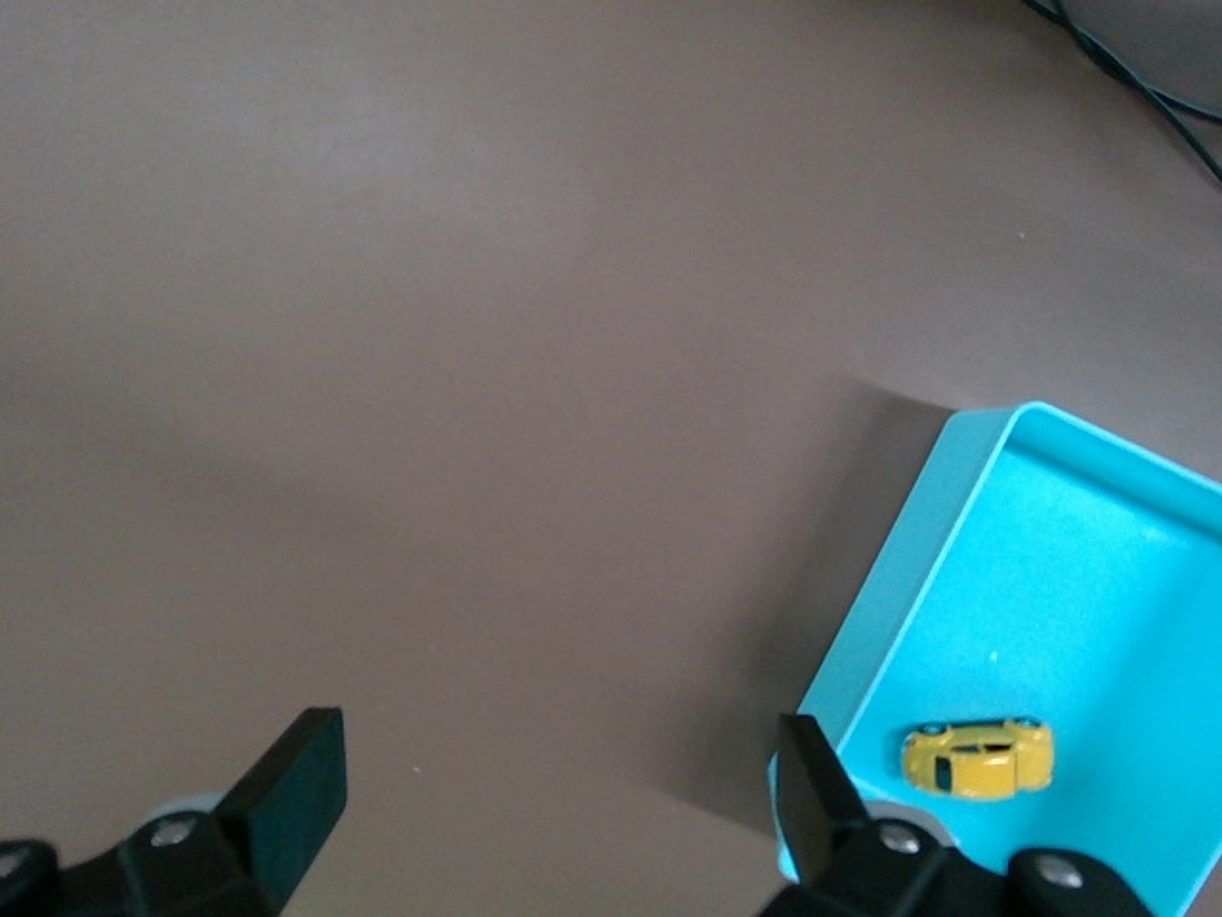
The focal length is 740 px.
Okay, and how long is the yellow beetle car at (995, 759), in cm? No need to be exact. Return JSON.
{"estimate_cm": 10}
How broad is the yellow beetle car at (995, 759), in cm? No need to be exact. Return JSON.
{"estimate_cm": 5}
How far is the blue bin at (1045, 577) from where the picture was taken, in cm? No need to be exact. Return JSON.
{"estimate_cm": 52}
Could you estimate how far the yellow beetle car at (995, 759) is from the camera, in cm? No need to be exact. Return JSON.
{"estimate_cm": 51}
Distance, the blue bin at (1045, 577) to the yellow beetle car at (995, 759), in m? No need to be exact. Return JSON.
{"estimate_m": 0.13}
